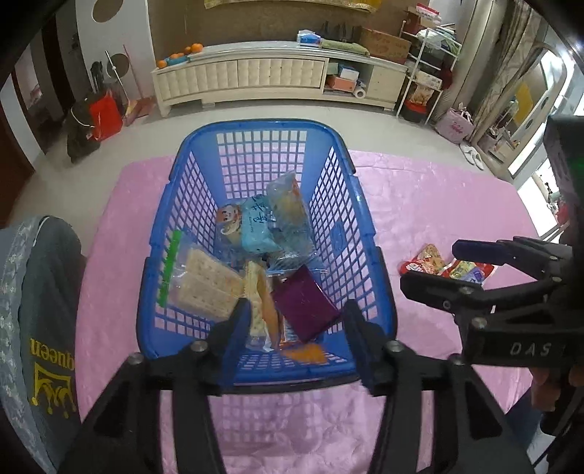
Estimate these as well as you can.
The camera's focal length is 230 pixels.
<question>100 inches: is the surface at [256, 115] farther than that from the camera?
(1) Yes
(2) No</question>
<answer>2</answer>
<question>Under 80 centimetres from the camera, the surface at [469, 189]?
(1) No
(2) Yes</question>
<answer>2</answer>
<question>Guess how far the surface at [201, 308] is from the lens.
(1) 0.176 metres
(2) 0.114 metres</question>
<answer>1</answer>
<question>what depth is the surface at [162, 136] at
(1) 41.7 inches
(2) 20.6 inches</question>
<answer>1</answer>
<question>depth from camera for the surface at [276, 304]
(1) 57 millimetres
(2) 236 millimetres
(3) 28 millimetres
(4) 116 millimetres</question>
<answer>2</answer>
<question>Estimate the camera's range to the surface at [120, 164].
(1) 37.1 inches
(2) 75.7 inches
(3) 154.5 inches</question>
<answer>1</answer>
